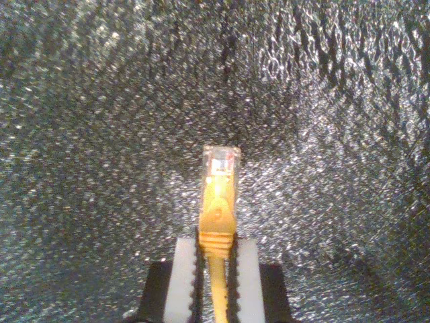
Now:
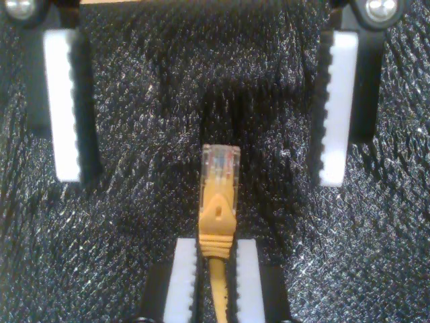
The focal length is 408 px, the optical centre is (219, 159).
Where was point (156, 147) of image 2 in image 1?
[46, 17]
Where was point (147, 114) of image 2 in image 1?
out of view
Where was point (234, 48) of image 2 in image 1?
out of view
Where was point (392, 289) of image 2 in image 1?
[329, 212]
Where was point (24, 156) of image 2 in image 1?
out of view
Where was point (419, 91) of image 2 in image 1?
out of view
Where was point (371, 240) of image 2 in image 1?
[314, 158]
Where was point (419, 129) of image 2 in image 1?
[396, 23]
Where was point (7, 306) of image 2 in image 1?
out of view
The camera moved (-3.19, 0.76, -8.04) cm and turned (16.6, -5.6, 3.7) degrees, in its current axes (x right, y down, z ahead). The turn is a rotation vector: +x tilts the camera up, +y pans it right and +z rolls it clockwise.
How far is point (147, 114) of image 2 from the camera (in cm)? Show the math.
Same point in image 1: out of view, so can't triangulate
Estimated depth ≈ 38.8 cm
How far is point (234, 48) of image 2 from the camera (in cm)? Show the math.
Same point in image 1: out of view, so can't triangulate
Estimated depth ≈ 38.2 cm
